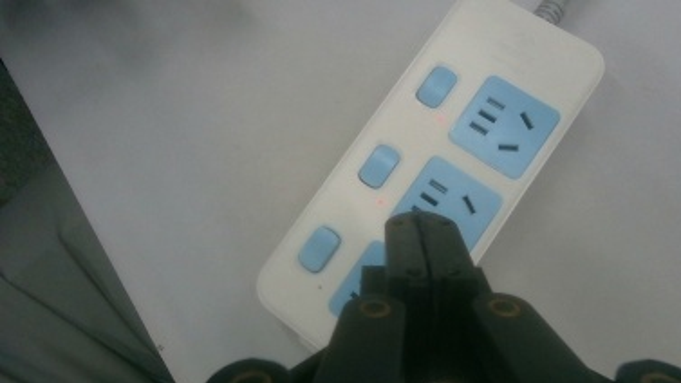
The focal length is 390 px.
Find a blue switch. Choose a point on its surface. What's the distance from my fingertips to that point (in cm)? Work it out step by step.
Where the fingertips would meet: at (413, 239), depth ≈ 11.2 cm
Blue switch: at (320, 248), depth ≈ 15.8 cm
Ahead = object depth − fingertip depth = 15.8 − 11.2 = 4.6 cm
Right of the fingertips ≈ -3.4 cm
Down from the fingertips ≈ 0.6 cm
Distance = √(ahead² + right² + down²) = √(4.6² + (-3.4)² + 0.6²) = 5.8 cm
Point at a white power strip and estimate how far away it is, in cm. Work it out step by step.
Position in the image: (448, 154)
Edges: (362, 130), (497, 229)
Size in pixels = √((497 − 362)² + (229 − 130)²) = 167 px
Real size ≈ 6.9 cm
Depth = focal length × real size ÷ size in pixels = 390 × 6.9 ÷ 167 = 16.1 cm
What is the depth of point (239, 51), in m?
0.211
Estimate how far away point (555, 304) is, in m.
0.174
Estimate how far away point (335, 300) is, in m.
0.156
